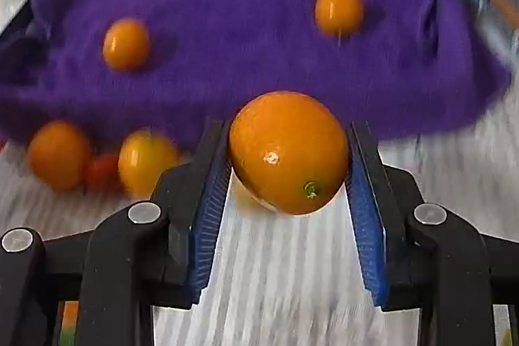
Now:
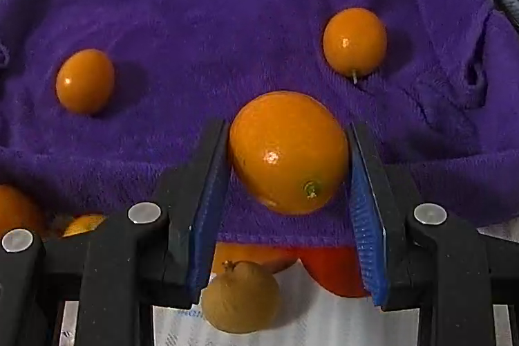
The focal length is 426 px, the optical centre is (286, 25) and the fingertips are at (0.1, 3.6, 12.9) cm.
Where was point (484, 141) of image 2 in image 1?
[436, 75]
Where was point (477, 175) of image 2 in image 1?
[432, 100]
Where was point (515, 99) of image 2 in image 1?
[457, 42]
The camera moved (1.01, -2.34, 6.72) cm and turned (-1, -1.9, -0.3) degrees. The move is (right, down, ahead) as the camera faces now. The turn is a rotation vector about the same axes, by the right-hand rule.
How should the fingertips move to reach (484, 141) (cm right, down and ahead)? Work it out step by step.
In image 1: (436, 75)
Lens distortion: too large to triangulate
Depth by eye ≈ 15.4 cm
Right of the camera ≈ 8.0 cm
Down from the camera ≈ 4.7 cm
From the fingertips = (right, down, depth) − fingertips = (8.0, 4.7, 15.4) − (0.1, 3.6, 12.9) = (7.9, 1.1, 2.5) cm
Between the fingers? no
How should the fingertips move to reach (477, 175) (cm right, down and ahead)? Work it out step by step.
In image 1: (432, 100)
Lens distortion: too large to triangulate
Depth by eye ≈ 12.7 cm
Right of the camera ≈ 6.4 cm
Down from the camera ≈ 5.0 cm
From the fingertips = (right, down, depth) − fingertips = (6.4, 5.0, 12.7) − (0.1, 3.6, 12.9) = (6.3, 1.4, -0.2) cm
Between the fingers? no
